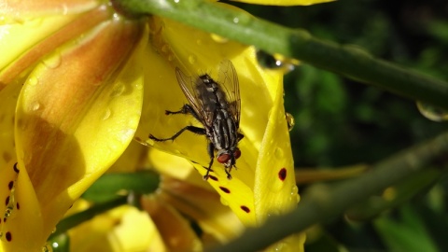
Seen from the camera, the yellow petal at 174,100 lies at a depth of 15.7 centimetres.
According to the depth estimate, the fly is 15.6 centimetres from the camera.
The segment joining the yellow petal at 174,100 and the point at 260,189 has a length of 2.1 centimetres.
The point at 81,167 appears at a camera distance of 14.7 centimetres.
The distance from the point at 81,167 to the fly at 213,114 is 1.8 centimetres.
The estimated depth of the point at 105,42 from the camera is 15.2 centimetres.
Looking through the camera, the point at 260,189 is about 14.2 centimetres away.
